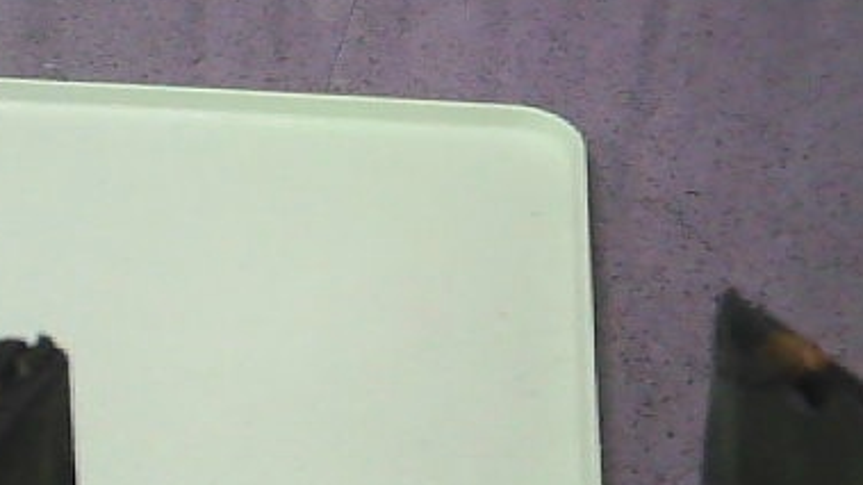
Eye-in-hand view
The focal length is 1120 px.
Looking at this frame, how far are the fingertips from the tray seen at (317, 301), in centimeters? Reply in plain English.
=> The tray seen at (317, 301) is located 31.9 cm from the end effector's fingertips.
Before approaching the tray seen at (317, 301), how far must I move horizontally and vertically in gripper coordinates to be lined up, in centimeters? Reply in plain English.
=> To center the tray seen at (317, 301) on the tool axis, the gripper moves 2.1 cm to the left and 15.2 cm down.
